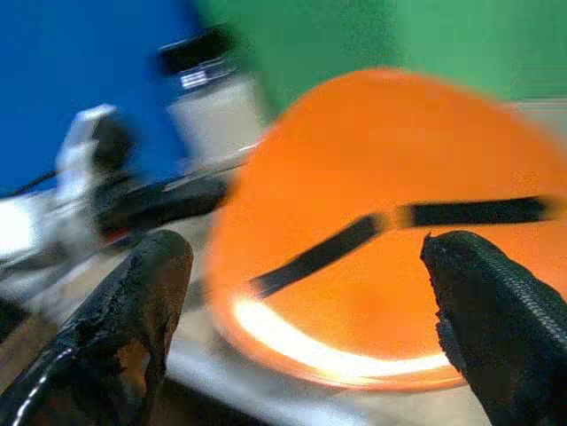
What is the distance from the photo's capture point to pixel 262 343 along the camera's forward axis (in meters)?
0.218

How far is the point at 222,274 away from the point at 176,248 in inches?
6.34

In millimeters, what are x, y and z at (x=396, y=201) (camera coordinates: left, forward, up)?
(-74, 235, 5)

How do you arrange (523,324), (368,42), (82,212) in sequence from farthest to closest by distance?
(368,42)
(82,212)
(523,324)

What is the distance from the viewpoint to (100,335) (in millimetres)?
61

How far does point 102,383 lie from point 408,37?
41.7 cm

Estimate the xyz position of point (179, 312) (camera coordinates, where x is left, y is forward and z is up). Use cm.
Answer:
(2.5, 8.7, -2.5)

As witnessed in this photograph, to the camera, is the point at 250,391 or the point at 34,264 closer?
the point at 250,391

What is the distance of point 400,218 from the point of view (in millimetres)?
238

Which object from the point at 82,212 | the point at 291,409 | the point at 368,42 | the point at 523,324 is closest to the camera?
the point at 523,324

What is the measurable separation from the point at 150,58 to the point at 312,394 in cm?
44.4

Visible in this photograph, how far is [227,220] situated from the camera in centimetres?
26.9

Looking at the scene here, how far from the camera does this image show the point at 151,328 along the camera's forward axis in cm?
7.1

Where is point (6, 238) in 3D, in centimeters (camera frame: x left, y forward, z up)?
(21.4, 27.5, -2.2)

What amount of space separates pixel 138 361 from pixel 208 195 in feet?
0.673

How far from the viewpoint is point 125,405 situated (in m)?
0.062

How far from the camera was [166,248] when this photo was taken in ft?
0.295

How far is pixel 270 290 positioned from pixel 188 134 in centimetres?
32.1

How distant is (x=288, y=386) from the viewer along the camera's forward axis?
0.691ft

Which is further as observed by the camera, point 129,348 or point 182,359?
point 182,359

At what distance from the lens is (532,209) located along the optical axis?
0.726 feet

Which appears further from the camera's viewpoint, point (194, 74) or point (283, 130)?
point (194, 74)

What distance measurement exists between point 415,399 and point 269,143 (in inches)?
8.00
